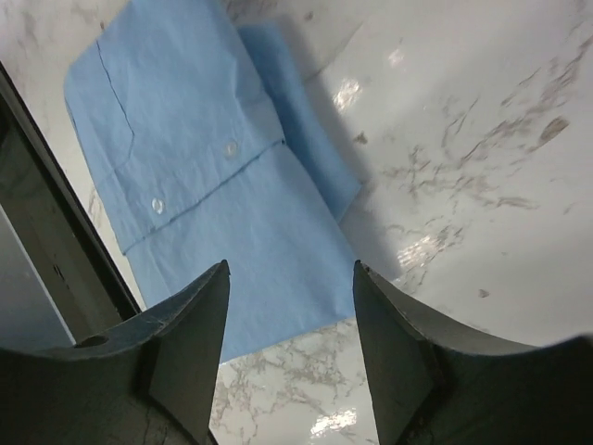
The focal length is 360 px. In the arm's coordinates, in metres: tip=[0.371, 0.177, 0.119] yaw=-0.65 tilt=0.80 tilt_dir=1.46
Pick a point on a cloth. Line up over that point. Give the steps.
Cloth: pixel (202, 180)
Going straight down, the gripper lands at: (365, 226)
Gap right in the image ≈ -0.105 m
Gap up in the image ≈ 0.031 m
Image right, in the arm's axes = (cos(yaw), sin(yaw)) = (cos(-0.65), sin(-0.65)) = (0.796, -0.605)
Image up, in the arm's axes = (-sin(yaw), cos(yaw)) = (0.605, 0.796)
Move = gap right × image right + gap up × image up = -0.105 × (0.796, -0.605) + 0.031 × (0.605, 0.796) = (-0.065, 0.088) m
New position = tip + move = (0.371, 0.177) + (-0.065, 0.088) = (0.306, 0.265) m
Distance to move = √((-0.065)² + 0.088²) = 0.109 m
Lined up already (within 0.02 m)? 0.109 ≥ 0.02, so no
